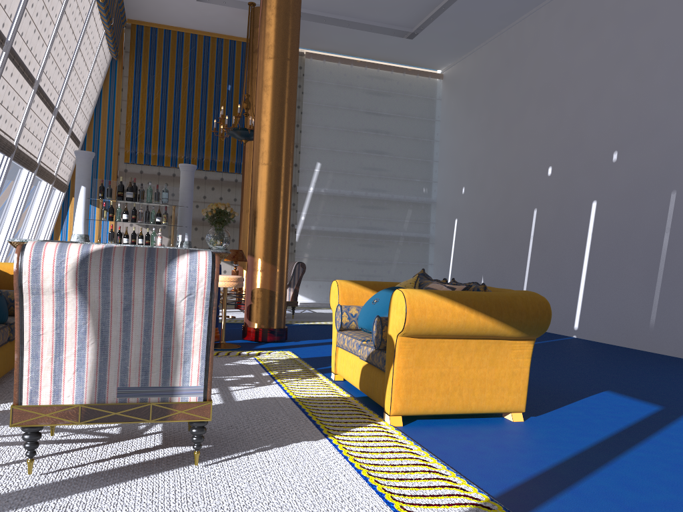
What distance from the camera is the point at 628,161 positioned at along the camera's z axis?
334 inches

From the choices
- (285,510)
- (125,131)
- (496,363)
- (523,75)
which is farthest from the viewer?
(125,131)

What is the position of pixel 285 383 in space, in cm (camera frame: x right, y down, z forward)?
(-54, 95, 465)

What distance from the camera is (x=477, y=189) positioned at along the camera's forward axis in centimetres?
1255

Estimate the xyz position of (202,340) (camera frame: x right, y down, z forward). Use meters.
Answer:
(-0.66, 0.34, 2.57)

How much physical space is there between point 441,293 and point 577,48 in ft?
25.6

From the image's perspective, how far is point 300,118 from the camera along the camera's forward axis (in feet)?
44.4

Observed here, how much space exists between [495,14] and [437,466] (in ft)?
33.9

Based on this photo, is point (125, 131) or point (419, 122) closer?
point (125, 131)

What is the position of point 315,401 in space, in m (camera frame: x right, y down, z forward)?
(-0.27, 0.96, 4.09)

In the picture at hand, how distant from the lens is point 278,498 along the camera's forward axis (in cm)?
237

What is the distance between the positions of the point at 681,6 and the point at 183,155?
30.7 ft

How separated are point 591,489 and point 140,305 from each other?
214 cm

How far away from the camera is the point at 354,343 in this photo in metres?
4.34

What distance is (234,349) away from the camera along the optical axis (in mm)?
6389

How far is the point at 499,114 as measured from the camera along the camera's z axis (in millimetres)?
11861

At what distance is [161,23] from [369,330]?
10.7 meters

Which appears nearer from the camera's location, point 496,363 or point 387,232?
point 496,363

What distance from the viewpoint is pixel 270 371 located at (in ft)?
16.9

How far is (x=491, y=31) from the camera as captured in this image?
1199 centimetres

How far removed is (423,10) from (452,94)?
8.62ft

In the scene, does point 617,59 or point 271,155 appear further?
point 617,59

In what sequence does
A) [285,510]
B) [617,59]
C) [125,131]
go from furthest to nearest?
[125,131]
[617,59]
[285,510]
